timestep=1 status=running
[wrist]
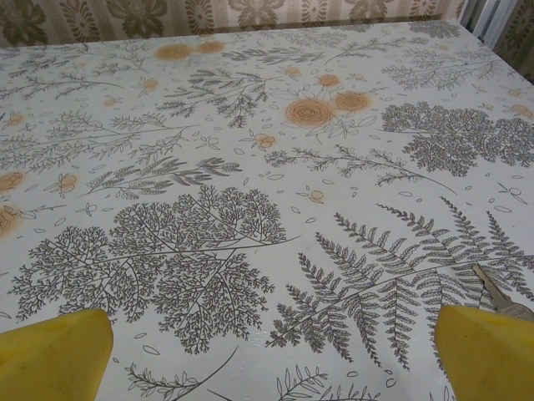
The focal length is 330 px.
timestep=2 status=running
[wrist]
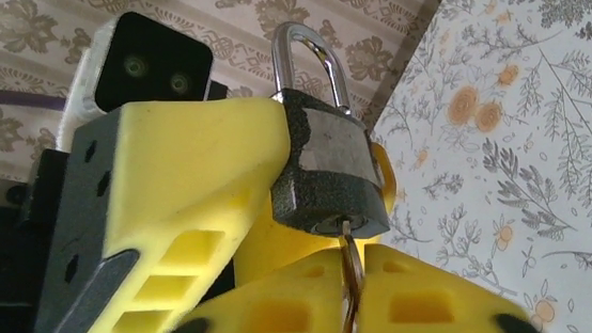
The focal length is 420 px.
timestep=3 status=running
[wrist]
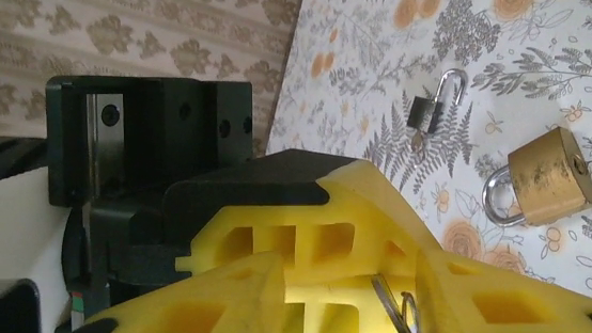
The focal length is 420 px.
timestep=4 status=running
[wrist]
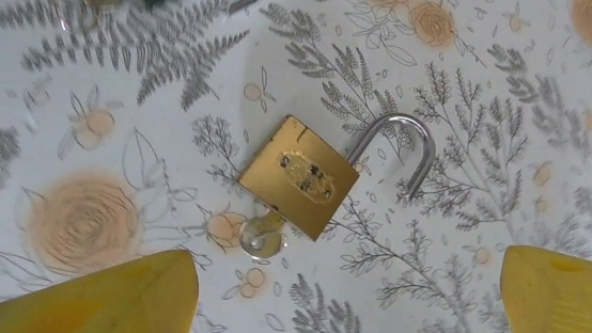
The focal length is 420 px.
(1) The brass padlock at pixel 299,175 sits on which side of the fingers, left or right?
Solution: Left
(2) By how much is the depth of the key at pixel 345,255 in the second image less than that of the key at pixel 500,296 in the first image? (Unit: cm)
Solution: 8.4cm
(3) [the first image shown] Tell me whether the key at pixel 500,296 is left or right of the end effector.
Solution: Right
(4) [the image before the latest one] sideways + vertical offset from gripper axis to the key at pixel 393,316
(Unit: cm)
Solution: Right by 1.0cm and down by 1.3cm
